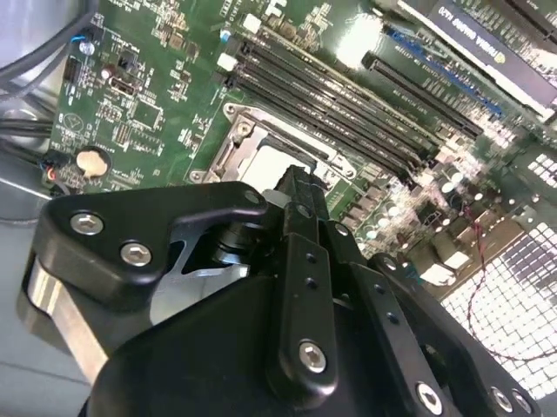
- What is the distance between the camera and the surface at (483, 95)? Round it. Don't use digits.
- Twenty-one centimetres.
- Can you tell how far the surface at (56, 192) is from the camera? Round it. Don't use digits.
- Twenty-four centimetres.
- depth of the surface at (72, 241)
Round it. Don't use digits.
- Six centimetres.
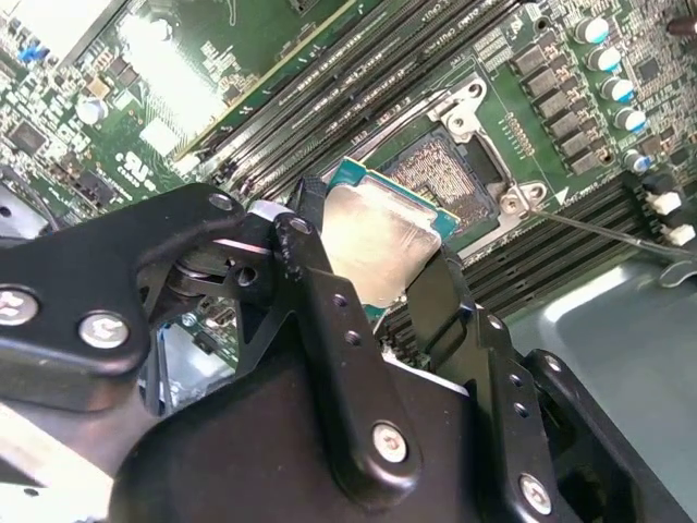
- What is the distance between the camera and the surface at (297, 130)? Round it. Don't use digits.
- Eighteen centimetres.
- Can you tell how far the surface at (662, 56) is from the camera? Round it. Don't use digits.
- Seventeen centimetres.
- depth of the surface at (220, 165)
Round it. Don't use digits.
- Nineteen centimetres.
